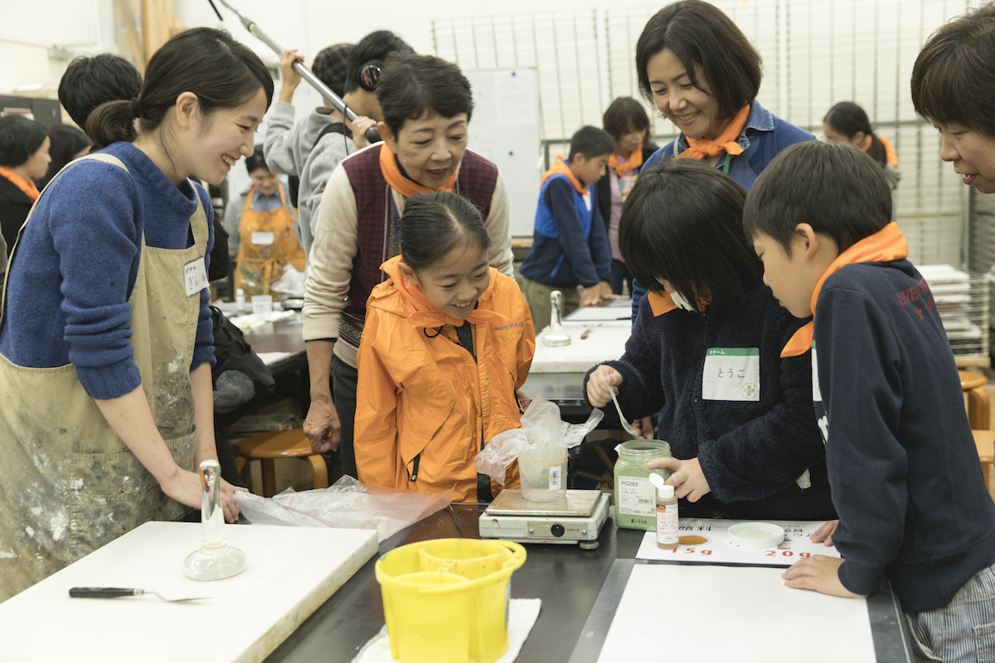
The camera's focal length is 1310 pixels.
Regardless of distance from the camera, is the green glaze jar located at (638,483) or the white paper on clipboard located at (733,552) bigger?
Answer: The white paper on clipboard.
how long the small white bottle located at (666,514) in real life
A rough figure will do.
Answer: I'd say 0.1 meters.
